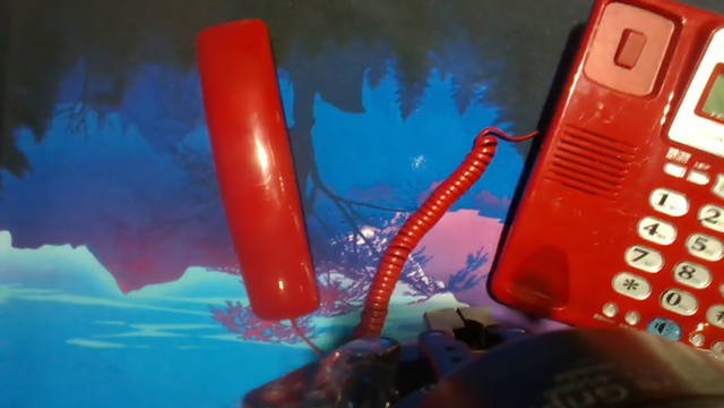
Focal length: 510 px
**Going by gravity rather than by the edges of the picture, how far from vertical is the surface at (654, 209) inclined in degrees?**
79°

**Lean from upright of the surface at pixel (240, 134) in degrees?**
86°

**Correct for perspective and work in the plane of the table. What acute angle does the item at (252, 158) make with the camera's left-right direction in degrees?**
79°

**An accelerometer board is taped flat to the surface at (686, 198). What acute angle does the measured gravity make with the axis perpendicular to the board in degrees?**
9°

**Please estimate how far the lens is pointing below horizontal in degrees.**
88°

